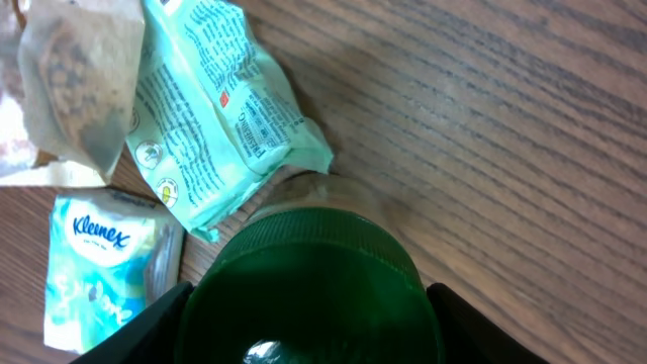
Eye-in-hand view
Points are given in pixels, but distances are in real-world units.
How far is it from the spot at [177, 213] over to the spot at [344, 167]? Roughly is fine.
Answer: 0.07 meters
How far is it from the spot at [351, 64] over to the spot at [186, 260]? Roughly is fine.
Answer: 0.13 meters
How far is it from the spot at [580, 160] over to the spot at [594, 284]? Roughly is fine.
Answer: 0.06 meters
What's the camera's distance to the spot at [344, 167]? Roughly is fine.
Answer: 0.15 meters
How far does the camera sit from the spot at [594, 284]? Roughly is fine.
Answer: 0.15 meters
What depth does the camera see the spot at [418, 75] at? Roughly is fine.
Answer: 0.14 meters
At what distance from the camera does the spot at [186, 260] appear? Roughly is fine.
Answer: 0.17 meters
